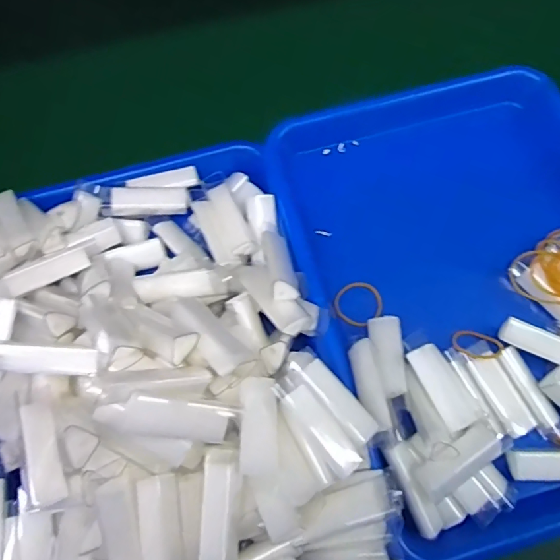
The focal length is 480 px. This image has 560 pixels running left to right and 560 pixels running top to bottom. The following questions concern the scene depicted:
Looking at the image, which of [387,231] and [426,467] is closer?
[426,467]

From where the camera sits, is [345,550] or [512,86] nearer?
[345,550]

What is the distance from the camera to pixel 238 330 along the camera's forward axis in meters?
0.312

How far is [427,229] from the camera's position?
399 millimetres

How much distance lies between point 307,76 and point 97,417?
0.617 meters

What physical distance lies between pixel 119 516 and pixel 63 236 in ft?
0.653

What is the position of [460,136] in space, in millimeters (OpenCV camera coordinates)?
(153, -122, 402)

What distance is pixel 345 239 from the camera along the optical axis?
0.385 meters

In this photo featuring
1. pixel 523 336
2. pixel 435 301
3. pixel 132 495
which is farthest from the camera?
pixel 435 301

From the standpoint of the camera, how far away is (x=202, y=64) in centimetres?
64.2

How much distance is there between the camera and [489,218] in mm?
391

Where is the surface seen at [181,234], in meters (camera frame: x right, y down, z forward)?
(-0.079, -0.037, 0.383)

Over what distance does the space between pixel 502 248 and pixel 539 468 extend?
0.165 meters

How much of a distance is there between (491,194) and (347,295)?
153mm

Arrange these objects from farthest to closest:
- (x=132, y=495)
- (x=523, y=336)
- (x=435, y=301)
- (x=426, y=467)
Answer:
1. (x=435, y=301)
2. (x=523, y=336)
3. (x=426, y=467)
4. (x=132, y=495)

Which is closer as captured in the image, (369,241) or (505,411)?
(505,411)

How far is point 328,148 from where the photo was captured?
40.3cm

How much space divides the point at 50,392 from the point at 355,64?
2.112 ft

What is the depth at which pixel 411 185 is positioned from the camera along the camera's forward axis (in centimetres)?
40.9

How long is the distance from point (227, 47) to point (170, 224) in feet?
1.253

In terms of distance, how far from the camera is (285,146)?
38.5cm

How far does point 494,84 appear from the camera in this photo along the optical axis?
0.392 m

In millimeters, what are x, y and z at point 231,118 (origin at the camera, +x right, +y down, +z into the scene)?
(-71, -240, 704)
